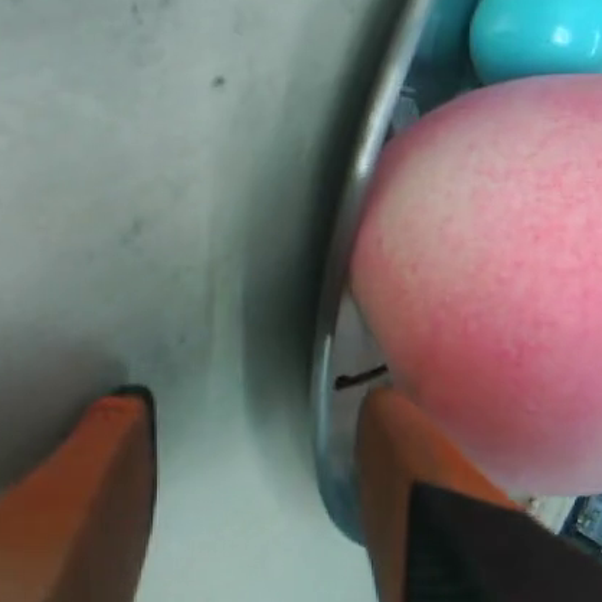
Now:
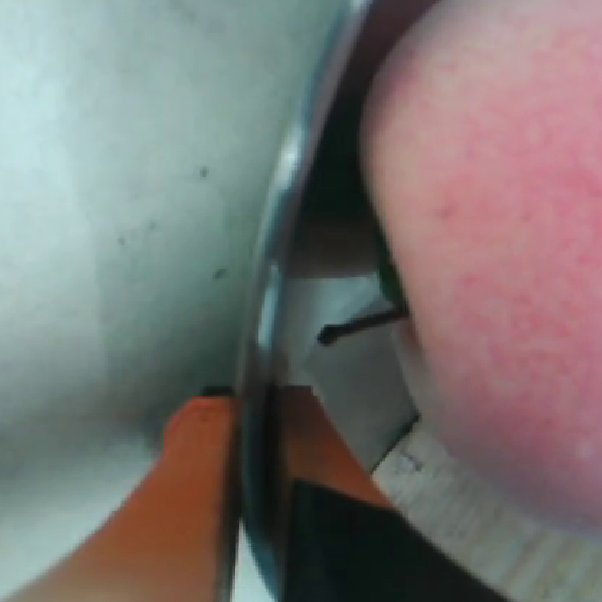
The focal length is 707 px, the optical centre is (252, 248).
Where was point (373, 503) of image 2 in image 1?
on the gripper
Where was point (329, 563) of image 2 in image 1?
on the gripper
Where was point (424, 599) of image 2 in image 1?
on the gripper
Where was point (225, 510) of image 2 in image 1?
on the gripper
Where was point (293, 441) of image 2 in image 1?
on the gripper
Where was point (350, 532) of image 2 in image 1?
on the gripper
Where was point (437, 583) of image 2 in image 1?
on the gripper
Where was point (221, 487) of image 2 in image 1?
on the gripper
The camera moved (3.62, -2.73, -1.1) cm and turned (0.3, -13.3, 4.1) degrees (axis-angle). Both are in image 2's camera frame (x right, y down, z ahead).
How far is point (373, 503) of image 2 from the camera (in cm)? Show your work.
In image 1: it moves with the camera, so can't triangulate
Depth by eye ≈ 8.2 cm
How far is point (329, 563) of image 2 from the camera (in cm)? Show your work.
In image 1: it moves with the camera, so can't triangulate
Depth by eye ≈ 6.8 cm
